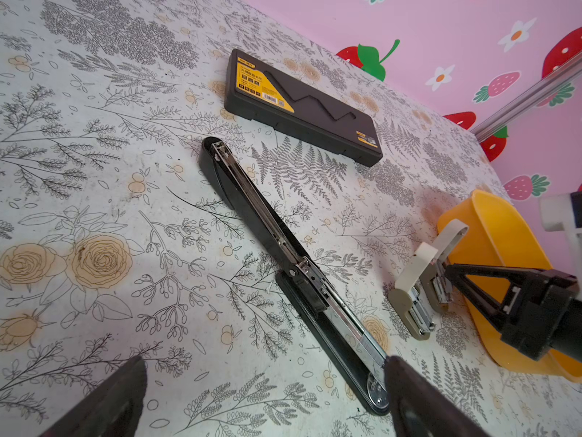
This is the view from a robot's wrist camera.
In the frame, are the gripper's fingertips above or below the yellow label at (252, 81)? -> below
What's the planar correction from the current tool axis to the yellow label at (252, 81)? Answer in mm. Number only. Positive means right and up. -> -15, 105
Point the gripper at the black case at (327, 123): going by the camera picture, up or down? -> up
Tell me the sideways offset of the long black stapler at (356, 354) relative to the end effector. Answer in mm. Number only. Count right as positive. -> 80
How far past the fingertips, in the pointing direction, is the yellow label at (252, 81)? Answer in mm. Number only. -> 290
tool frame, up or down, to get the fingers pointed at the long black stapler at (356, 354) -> down
